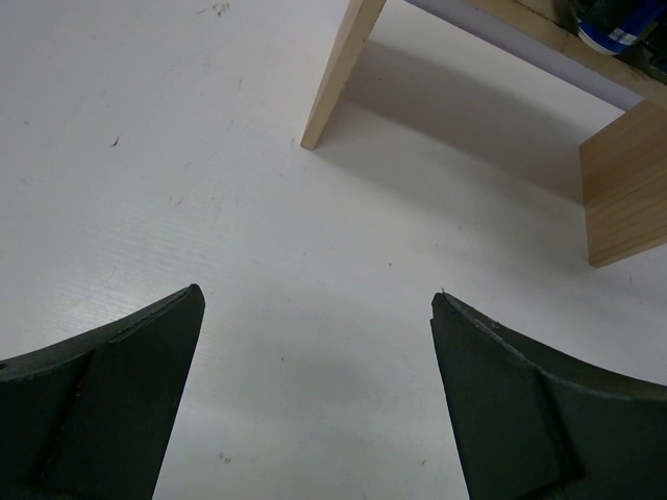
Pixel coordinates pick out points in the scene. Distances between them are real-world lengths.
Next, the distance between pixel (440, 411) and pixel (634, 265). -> Approximately 14 in
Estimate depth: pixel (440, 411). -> Approximately 14 in
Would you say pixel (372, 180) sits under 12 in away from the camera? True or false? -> False
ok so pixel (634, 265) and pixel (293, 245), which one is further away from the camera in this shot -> Pixel (634, 265)
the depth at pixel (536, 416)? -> Approximately 3 in
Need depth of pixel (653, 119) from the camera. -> Approximately 19 in
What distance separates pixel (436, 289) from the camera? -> Approximately 16 in
